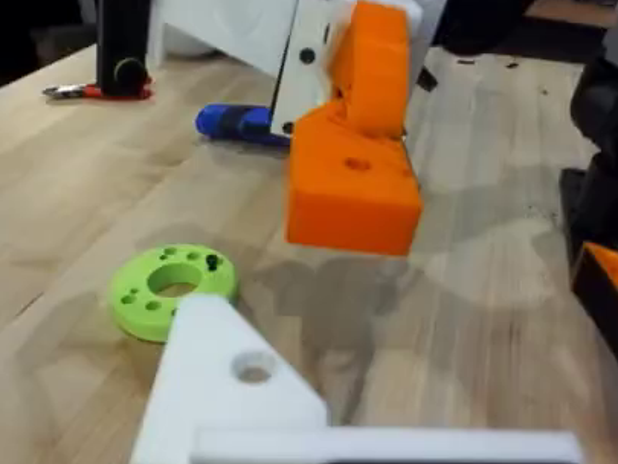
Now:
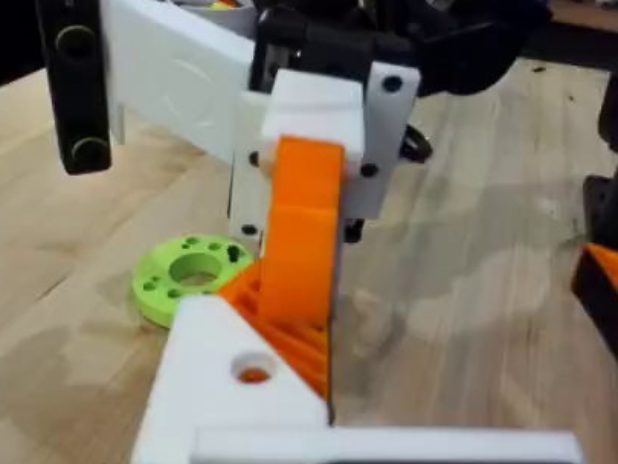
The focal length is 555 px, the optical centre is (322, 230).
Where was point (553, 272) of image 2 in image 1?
[532, 265]
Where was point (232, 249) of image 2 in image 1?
[211, 258]
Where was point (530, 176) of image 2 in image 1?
[507, 171]
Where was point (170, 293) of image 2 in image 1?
[148, 306]
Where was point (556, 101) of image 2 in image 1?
[530, 96]
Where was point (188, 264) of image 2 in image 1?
[166, 275]
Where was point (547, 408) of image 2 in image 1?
[531, 402]
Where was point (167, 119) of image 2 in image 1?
moved
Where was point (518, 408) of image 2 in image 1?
[502, 404]
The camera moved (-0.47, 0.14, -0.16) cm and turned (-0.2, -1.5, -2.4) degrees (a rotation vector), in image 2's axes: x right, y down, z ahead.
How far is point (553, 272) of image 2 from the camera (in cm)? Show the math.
In image 1: (532, 265)
Lens distortion: small
With the camera's turn undone = (532, 265) rotated by (0.2, 1.5, 2.4) degrees = (547, 273)
Disparity in x = 547 - 553 = -6 px, too small to triangulate
Depth ~ 45.6 cm
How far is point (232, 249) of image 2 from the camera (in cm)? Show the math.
In image 1: (211, 258)
Lens distortion: small
With the camera's turn undone = (211, 258) rotated by (0.2, 1.5, 2.4) degrees = (225, 252)
Disparity in x = 225 - 232 = -7 px, too small to triangulate
Depth ~ 42.1 cm
